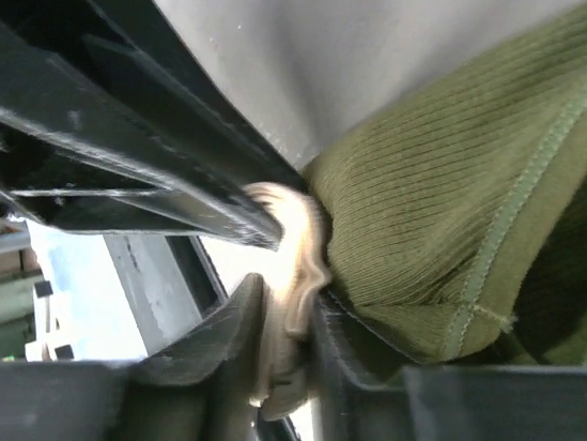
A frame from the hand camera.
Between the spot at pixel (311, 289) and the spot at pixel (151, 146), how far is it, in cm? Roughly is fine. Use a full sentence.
The vector from the spot at pixel (151, 146) to the spot at pixel (311, 289) has a length of 6 cm.
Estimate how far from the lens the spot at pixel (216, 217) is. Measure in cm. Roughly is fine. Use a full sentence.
Measured from the camera, the spot at pixel (216, 217) is 12 cm away.
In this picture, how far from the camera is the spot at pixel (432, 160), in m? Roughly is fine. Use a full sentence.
Relative to the camera, the spot at pixel (432, 160) sits at a depth of 0.10 m.
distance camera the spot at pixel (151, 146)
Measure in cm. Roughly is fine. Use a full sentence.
The spot at pixel (151, 146) sits 10 cm from the camera.
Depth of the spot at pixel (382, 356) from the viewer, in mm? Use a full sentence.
In this image, the depth of the spot at pixel (382, 356) is roughly 78 mm.
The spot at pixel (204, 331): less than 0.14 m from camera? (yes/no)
yes
